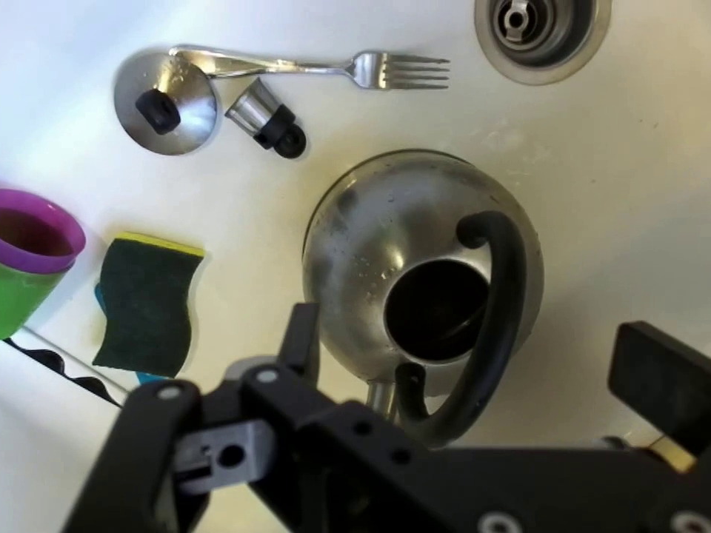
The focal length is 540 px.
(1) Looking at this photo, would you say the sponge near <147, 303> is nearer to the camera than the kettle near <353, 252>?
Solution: no
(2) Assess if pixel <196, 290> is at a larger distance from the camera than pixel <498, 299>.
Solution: yes
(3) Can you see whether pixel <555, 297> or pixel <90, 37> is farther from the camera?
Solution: In terms of distance to the camera, between pixel <555, 297> and pixel <90, 37> the larger belongs to pixel <555, 297>.
